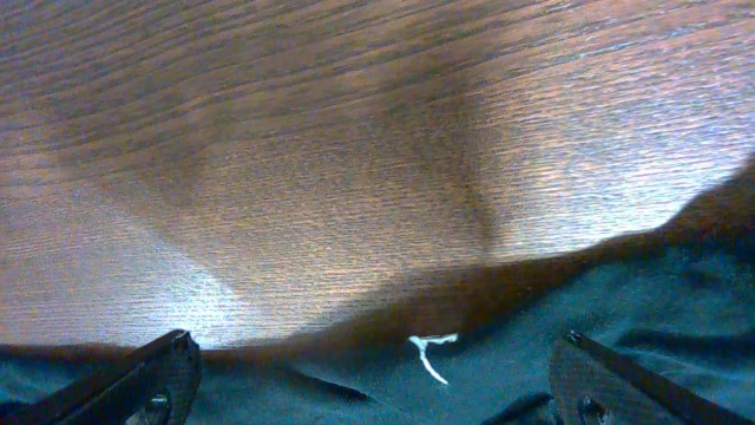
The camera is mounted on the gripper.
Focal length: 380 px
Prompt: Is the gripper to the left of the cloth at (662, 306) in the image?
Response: yes

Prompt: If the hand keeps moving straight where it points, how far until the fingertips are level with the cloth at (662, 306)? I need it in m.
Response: 0.014

